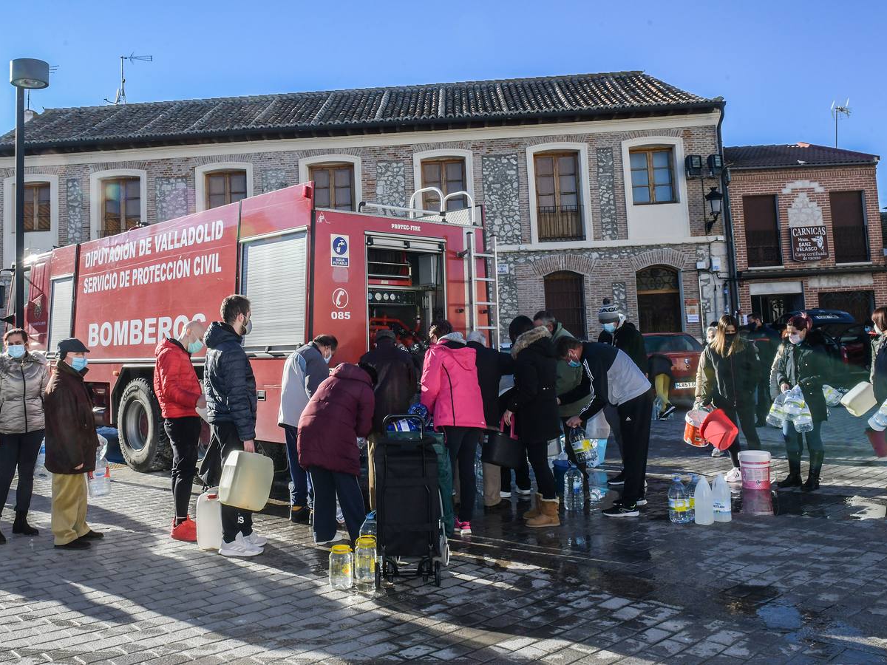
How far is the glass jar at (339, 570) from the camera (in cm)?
489.5
